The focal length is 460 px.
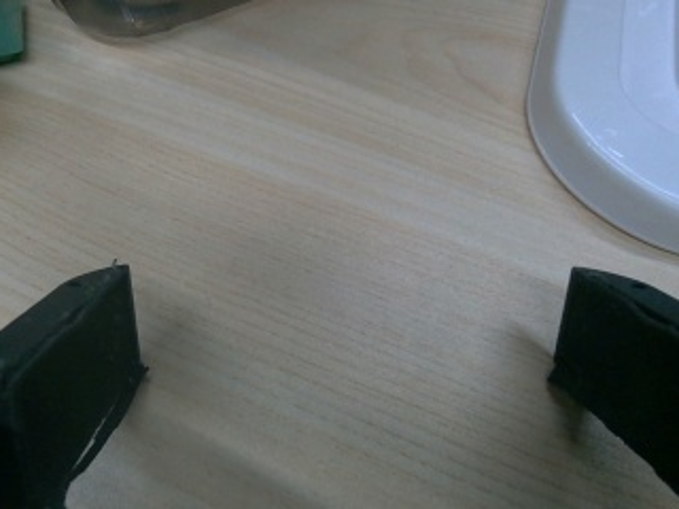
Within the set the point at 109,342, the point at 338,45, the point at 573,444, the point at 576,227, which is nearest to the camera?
the point at 109,342

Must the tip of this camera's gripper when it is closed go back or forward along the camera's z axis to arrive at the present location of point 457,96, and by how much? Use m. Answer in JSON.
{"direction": "forward", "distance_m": 0.024}

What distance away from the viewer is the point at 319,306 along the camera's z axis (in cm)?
10.4

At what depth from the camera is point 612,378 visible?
0.076 metres

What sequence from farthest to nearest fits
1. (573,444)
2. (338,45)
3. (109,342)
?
(338,45)
(573,444)
(109,342)

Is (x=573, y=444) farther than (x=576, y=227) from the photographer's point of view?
No

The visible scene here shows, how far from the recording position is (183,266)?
0.106 metres

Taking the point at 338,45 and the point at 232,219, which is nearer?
the point at 232,219

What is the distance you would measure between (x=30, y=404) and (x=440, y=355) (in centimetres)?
7.6

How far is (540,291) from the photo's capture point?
0.357 feet

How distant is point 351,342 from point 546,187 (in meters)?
0.066

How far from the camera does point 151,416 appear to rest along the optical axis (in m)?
0.090

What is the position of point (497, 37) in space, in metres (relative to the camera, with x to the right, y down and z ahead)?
(0.050, -0.069, 0.150)

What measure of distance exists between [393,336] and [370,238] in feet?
0.081

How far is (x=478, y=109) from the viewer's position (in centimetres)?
13.5

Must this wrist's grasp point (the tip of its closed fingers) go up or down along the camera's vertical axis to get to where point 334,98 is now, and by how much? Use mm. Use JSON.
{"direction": "up", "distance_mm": 52}

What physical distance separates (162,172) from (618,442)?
11.9 cm

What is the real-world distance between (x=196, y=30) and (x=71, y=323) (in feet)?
0.389

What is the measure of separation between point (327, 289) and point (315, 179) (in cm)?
3.1

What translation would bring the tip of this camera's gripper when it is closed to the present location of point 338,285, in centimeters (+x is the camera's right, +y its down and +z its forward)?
(-0.1, 0.1, -0.6)

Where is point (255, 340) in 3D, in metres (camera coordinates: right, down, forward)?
(-0.018, 0.019, 0.099)

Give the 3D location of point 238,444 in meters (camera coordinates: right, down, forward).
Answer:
(-0.020, 0.037, 0.089)

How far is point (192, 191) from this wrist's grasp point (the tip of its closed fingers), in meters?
0.044

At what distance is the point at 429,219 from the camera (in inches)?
4.58

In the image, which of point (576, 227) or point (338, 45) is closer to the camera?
point (576, 227)

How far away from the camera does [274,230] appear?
112 mm

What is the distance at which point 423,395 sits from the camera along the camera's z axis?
96 millimetres
